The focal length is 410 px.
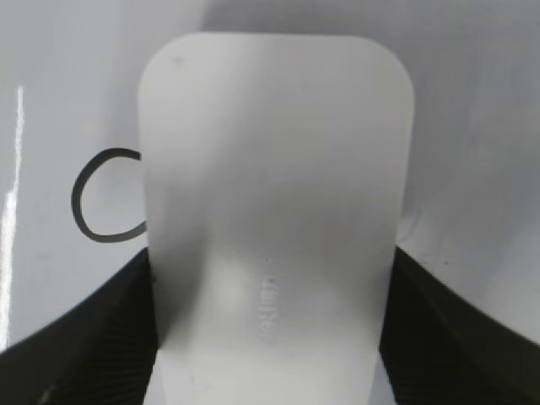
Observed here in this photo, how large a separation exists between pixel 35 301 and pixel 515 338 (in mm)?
163

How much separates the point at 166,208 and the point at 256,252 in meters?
0.024

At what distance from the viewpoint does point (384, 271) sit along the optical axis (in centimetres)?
10.4

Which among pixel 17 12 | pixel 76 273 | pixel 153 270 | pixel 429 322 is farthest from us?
pixel 76 273

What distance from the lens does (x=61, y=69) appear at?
13.9 centimetres

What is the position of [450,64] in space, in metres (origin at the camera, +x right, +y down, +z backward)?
(0.056, -0.039, -0.131)

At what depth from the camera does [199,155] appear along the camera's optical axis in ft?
0.315

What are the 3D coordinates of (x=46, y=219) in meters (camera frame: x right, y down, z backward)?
(-0.083, 0.012, -0.153)

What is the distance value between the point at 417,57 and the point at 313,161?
0.205 ft

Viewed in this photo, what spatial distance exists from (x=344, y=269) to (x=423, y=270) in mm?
19

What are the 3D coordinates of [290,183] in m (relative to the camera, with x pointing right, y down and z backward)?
(0.004, -0.001, -0.097)

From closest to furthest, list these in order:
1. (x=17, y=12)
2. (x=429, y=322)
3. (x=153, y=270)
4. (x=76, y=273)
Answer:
(x=429, y=322) < (x=153, y=270) < (x=17, y=12) < (x=76, y=273)

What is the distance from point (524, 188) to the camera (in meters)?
0.138

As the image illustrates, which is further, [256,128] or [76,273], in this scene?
[76,273]

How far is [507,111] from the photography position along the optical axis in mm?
133

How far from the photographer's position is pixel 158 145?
96 millimetres

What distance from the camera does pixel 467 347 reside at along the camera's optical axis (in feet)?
0.234

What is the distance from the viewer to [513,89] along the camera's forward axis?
13.1 centimetres

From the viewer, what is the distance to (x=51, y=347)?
0.071 meters

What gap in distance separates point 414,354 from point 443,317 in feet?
0.048

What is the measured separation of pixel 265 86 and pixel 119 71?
70 millimetres

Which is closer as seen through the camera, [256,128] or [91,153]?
[256,128]

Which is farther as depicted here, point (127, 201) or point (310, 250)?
point (127, 201)
